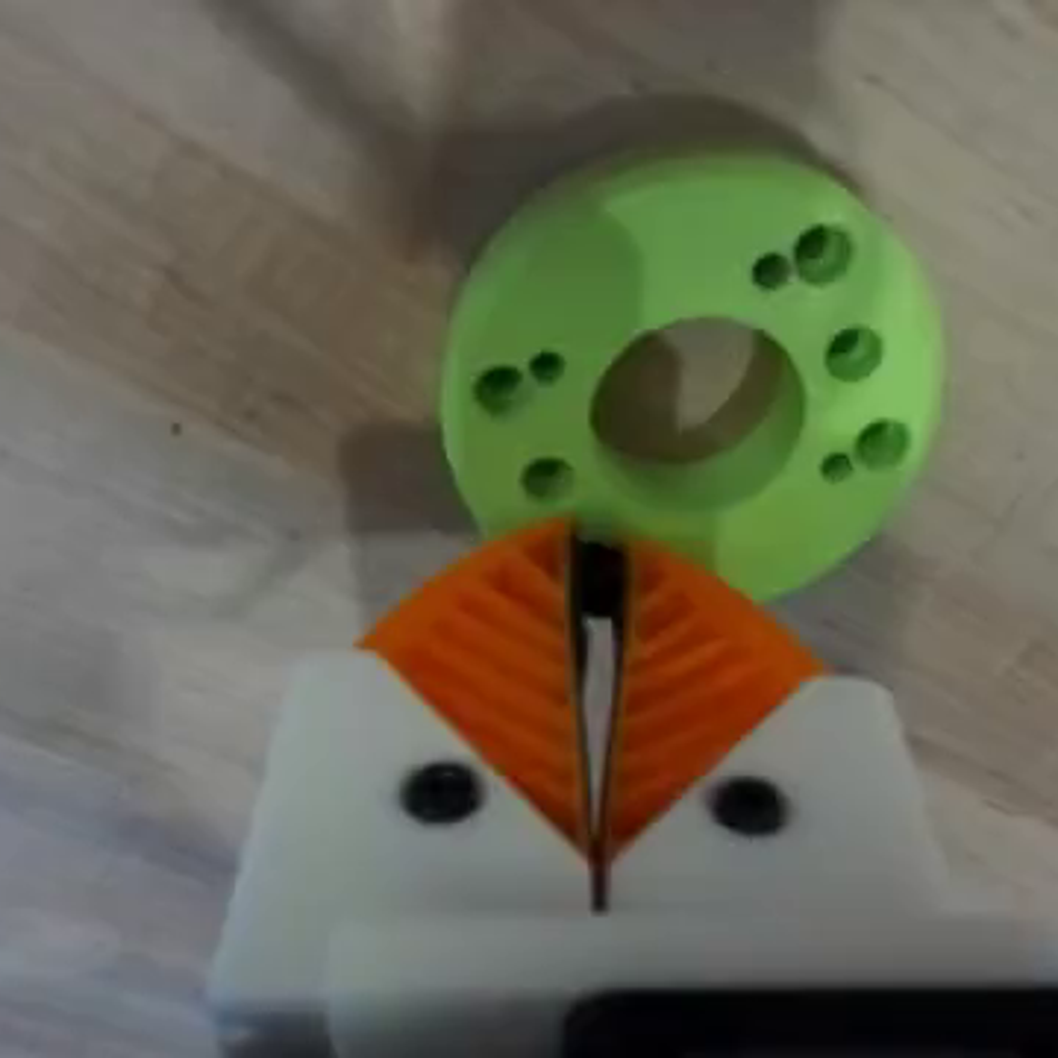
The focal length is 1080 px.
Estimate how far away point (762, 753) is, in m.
0.15
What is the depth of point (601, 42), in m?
0.17
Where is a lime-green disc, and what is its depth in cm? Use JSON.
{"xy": [692, 236], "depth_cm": 17.2}
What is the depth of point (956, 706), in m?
0.25
